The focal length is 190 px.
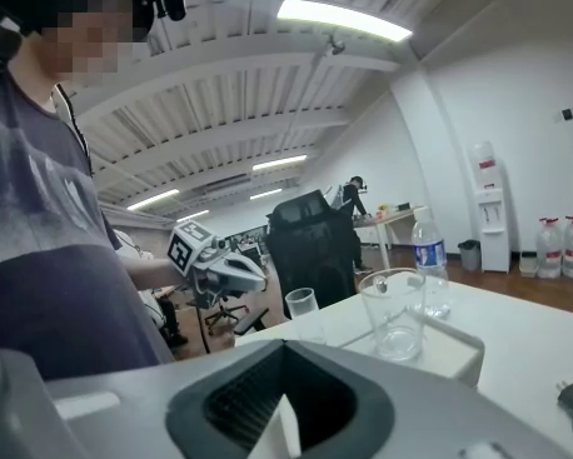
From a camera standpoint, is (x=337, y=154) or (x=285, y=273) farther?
(x=337, y=154)

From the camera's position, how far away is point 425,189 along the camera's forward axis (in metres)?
2.30

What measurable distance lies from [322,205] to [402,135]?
239.5cm

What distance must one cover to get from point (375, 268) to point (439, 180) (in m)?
1.48

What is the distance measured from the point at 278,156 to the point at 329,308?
14.539ft

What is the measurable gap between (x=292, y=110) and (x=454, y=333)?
3.69m

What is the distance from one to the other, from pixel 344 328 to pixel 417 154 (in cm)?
284.7

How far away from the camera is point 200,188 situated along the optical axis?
15.017 ft

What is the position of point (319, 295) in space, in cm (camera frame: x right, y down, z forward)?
(17.9, 35.5, 96.4)

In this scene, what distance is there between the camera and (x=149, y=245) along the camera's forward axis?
14.709 feet

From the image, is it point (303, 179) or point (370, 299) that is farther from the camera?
point (303, 179)

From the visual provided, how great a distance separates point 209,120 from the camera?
269.3 centimetres

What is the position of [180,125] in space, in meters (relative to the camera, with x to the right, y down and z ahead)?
(-1.613, -1.628, 2.546)

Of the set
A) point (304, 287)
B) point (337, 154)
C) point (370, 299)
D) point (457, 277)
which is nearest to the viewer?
point (370, 299)

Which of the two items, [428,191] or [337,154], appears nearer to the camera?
[428,191]

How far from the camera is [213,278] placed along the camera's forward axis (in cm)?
31.0

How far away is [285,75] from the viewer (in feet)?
7.30

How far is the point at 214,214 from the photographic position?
4.80 meters

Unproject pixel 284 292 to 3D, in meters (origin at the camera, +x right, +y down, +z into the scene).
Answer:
(-0.012, 0.364, 1.060)

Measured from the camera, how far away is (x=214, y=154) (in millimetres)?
3659

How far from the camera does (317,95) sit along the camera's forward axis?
279.9cm

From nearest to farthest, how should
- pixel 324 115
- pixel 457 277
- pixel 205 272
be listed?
1. pixel 205 272
2. pixel 457 277
3. pixel 324 115

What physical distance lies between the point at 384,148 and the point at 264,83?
6.774ft
